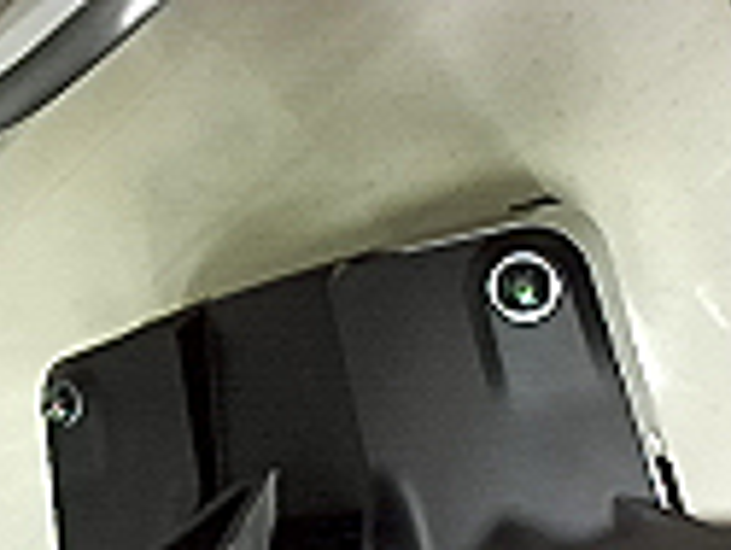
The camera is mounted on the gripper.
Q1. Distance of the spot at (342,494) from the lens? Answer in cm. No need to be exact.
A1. 51

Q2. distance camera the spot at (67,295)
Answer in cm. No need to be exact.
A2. 100

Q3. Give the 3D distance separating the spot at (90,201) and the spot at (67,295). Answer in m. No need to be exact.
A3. 0.19

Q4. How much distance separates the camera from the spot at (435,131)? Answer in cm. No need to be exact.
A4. 74

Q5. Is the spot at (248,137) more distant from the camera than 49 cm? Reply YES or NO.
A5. YES

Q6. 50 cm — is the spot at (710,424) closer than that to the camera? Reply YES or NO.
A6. NO

